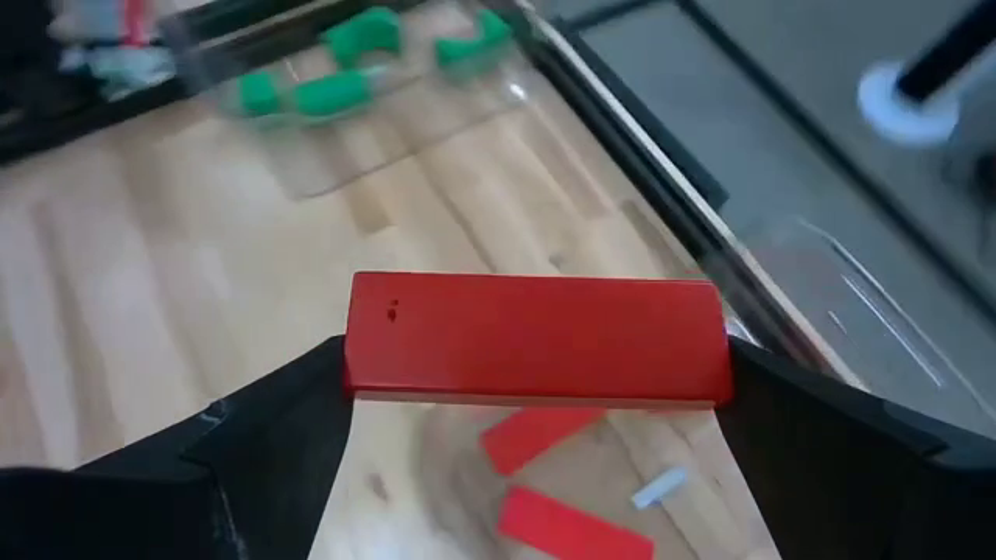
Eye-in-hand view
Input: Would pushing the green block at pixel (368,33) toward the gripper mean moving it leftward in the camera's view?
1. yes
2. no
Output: 2
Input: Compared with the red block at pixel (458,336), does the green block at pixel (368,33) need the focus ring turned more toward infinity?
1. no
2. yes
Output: 2
